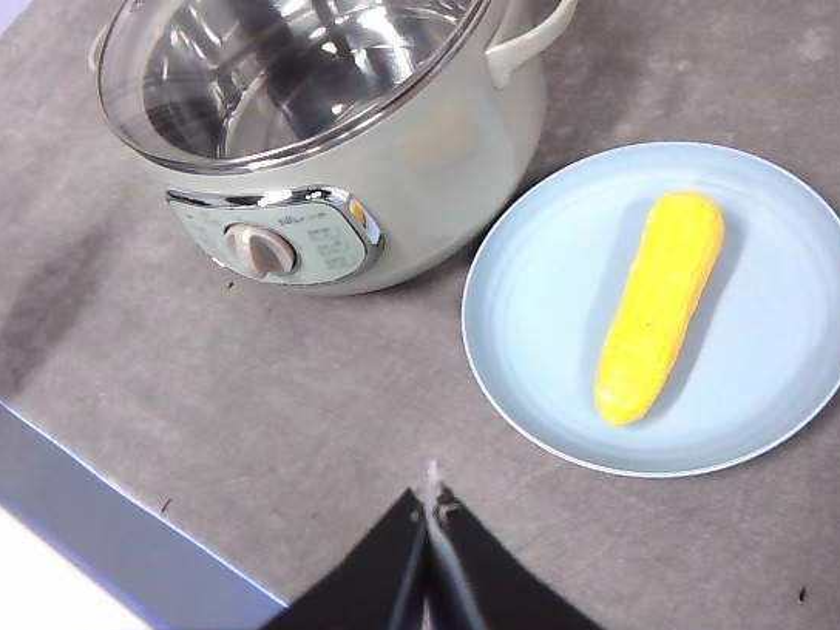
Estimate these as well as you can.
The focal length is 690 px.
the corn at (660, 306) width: 3.5 centimeters.
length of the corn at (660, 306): 12.9 centimeters.
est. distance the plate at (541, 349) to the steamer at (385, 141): 14.2 centimeters.
